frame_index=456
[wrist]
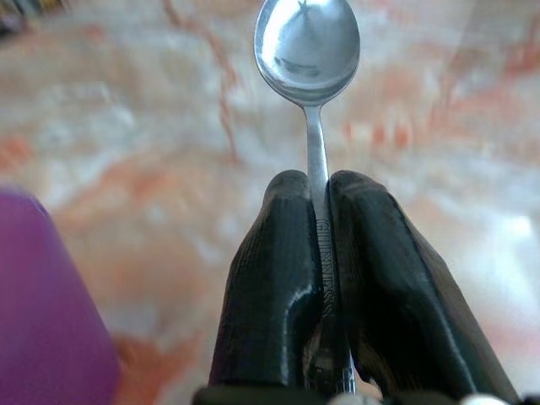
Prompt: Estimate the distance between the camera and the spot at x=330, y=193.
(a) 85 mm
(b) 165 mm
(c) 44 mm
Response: (a) 85 mm

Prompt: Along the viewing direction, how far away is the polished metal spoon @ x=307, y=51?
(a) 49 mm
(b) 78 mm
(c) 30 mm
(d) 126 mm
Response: (d) 126 mm

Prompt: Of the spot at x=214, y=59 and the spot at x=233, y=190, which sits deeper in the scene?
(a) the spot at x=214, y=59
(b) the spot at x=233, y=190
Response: (a) the spot at x=214, y=59

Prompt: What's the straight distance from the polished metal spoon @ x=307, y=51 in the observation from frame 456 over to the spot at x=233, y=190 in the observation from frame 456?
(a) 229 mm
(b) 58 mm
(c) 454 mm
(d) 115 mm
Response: (d) 115 mm

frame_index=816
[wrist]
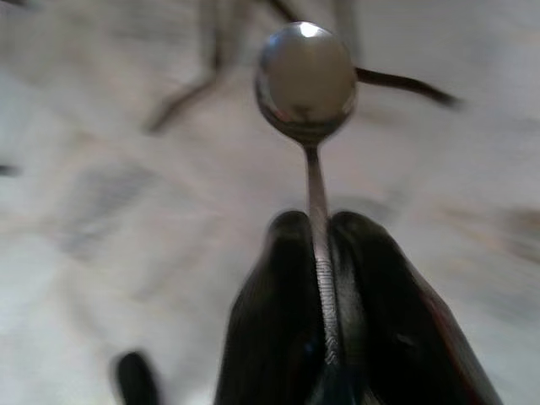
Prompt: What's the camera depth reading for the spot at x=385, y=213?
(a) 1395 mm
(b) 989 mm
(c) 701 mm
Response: (c) 701 mm

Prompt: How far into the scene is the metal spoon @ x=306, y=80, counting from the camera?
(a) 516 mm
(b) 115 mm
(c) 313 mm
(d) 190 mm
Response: (b) 115 mm

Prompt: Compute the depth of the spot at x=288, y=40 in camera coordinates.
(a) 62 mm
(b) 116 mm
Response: (b) 116 mm

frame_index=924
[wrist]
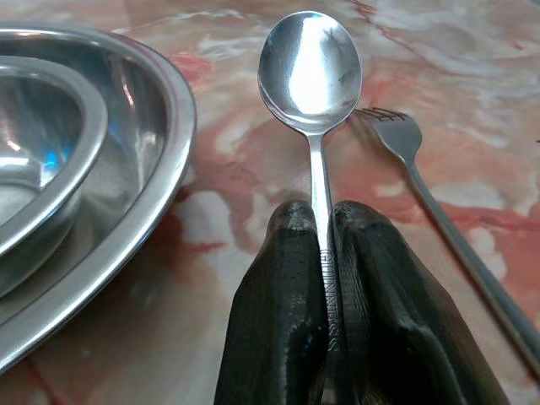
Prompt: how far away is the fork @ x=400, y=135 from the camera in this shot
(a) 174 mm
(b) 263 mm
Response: (a) 174 mm

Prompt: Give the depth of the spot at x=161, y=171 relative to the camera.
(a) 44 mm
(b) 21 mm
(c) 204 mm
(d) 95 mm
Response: (d) 95 mm

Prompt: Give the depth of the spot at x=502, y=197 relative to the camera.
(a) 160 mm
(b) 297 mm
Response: (a) 160 mm

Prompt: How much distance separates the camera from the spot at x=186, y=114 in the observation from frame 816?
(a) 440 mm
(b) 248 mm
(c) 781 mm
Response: (c) 781 mm

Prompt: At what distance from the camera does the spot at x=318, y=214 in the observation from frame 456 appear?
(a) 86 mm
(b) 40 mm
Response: (a) 86 mm

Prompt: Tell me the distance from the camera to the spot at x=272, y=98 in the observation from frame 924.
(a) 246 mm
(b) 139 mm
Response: (b) 139 mm

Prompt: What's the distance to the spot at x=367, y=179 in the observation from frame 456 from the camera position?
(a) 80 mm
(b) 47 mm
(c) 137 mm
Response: (a) 80 mm

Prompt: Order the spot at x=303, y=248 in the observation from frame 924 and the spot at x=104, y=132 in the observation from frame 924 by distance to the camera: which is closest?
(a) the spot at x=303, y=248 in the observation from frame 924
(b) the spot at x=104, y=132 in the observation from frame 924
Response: (a) the spot at x=303, y=248 in the observation from frame 924

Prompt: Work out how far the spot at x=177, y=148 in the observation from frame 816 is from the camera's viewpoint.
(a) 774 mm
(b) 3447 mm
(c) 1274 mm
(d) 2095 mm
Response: (a) 774 mm

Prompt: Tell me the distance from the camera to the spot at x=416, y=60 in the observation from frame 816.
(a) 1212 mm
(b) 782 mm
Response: (b) 782 mm

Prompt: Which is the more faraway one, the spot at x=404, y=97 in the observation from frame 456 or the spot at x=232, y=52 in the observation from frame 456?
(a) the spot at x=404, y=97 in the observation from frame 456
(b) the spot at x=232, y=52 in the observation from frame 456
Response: (b) the spot at x=232, y=52 in the observation from frame 456

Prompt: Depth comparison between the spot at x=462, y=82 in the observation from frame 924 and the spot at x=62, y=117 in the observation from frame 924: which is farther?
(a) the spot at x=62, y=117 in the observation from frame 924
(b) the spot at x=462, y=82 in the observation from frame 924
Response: (b) the spot at x=462, y=82 in the observation from frame 924

